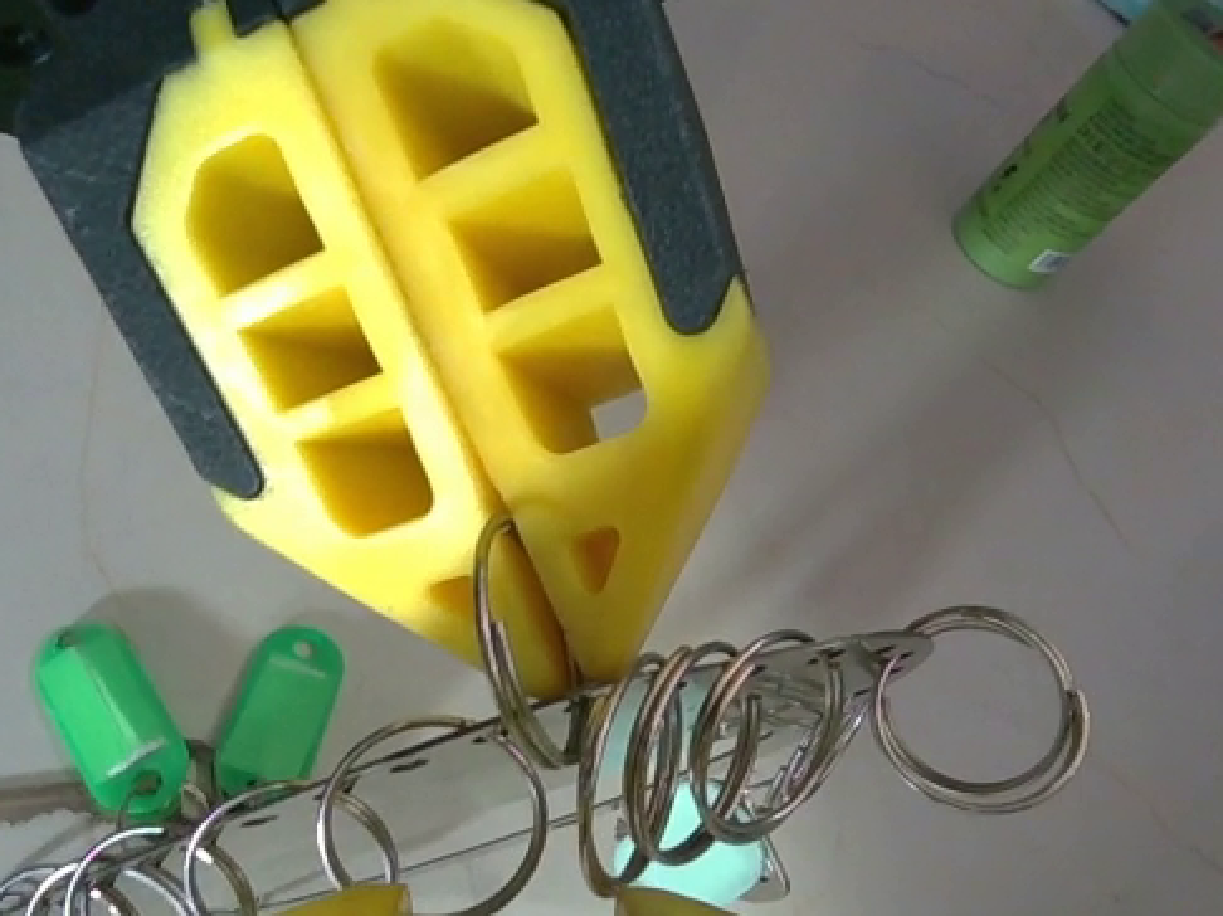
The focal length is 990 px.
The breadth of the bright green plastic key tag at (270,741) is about 21 millimeters.
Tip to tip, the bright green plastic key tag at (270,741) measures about 42 millimeters.
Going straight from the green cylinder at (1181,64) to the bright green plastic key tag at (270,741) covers 383 millimeters.
